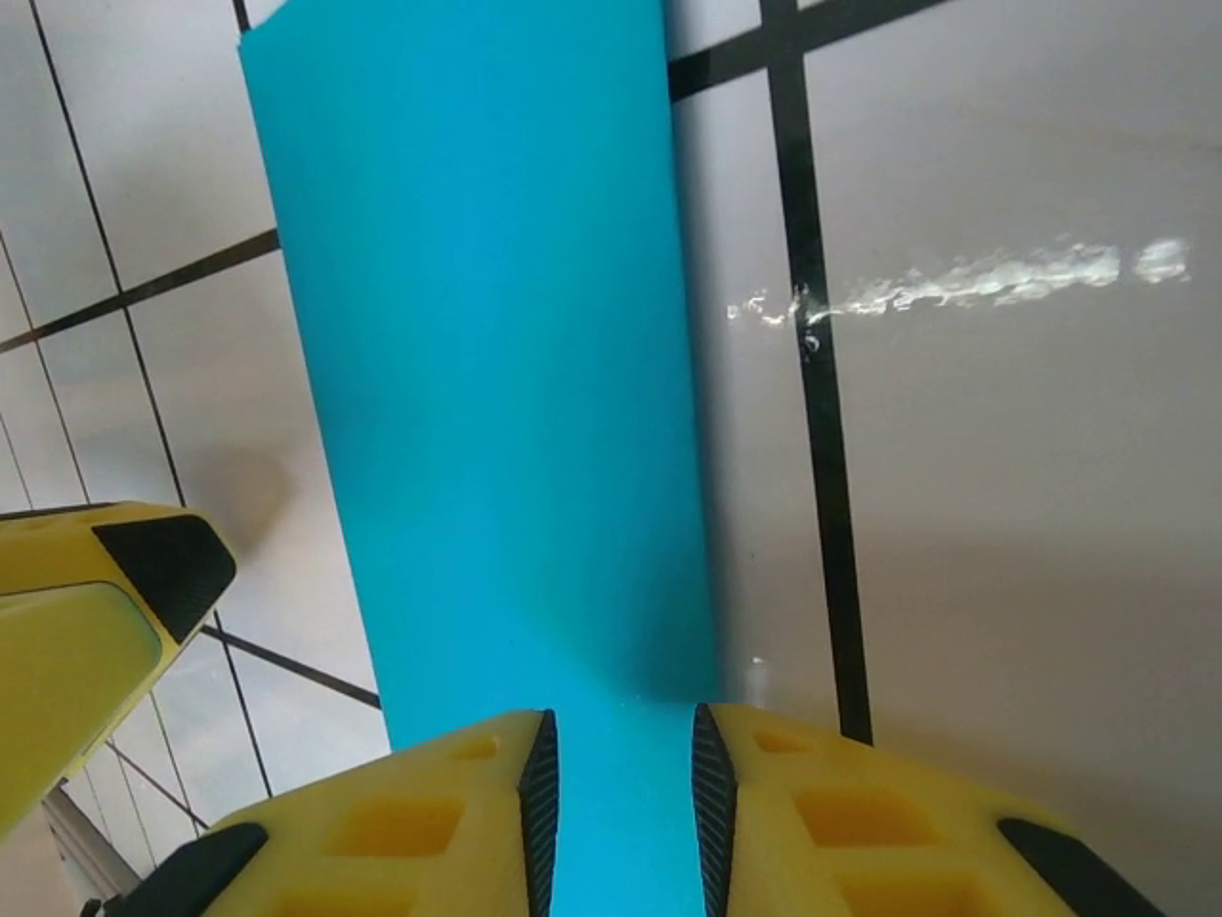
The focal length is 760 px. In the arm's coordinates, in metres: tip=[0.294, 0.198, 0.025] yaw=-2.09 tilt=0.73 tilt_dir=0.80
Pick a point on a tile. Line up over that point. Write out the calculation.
Tile: pixel (218, 339)
Where the gripper would land: (691, 695)
Offset right in the picture ≈ -0.130 m
Offset up in the picture ≈ 0.040 m
Picture right, in the arm's axes = (cos(yaw), sin(yaw)) = (cos(-2.09), sin(-2.09)) = (-0.496, -0.868)
Picture up, in the arm's axes = (-sin(yaw), cos(yaw)) = (0.868, -0.496)
Move = offset right × picture right + offset up × picture up = -0.130 × (-0.496, -0.868) + 0.040 × (0.868, -0.496) = (0.099, 0.093) m
New position = tip + move = (0.294, 0.198) + (0.099, 0.093) = (0.393, 0.291) m
Distance to move = √(0.099² + 0.093²) = 0.136 m
Already lined up (within 0.02 m)? 0.136 ≥ 0.02, so no
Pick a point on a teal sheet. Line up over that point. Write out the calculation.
Teal sheet: pixel (468, 153)
Where the gripper would land: (691, 695)
Offset right in the picture ≈ -0.035 m
Offset up in the picture ≈ 0.071 m
Picture right, in the arm's axes = (cos(yaw), sin(yaw)) = (cos(-2.09), sin(-2.09)) = (-0.496, -0.868)
Picture up, in the arm's axes = (-sin(yaw), cos(yaw)) = (0.868, -0.496)
Move = offset right × picture right + offset up × picture up = -0.035 × (-0.496, -0.868) + 0.071 × (0.868, -0.496) = (0.079, -0.005) m
New position = tip + move = (0.294, 0.198) + (0.079, -0.005) = (0.373, 0.193) m
Distance to move = √(0.079² + (-0.005)²) = 0.079 m
Already lined up (within 0.02 m)? 0.079 ≥ 0.02, so no
